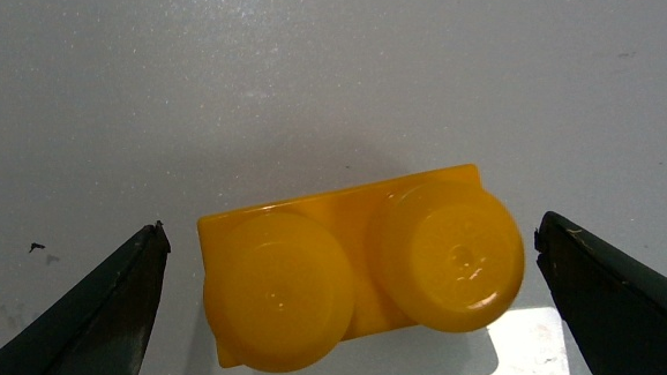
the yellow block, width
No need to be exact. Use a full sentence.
The width across the yellow block works out to 3 cm.
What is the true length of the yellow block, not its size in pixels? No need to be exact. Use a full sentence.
Judging from the image, the yellow block is about 6 cm long.
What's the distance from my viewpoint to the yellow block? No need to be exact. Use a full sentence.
The distance between the camera and the yellow block comes out to 8 cm.
